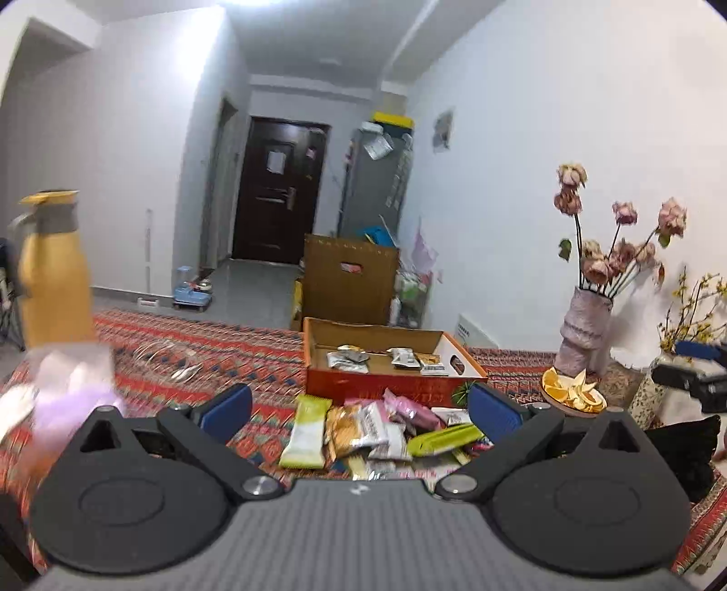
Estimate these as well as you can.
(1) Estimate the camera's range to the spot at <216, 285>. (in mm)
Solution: 3415 millimetres
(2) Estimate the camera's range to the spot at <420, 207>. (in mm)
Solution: 2652 millimetres
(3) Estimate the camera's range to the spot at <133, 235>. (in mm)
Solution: 2385 millimetres
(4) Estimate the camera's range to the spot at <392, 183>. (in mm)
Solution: 3090 millimetres
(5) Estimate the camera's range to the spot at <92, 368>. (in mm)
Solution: 336 millimetres
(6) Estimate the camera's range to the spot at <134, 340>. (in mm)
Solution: 596 millimetres
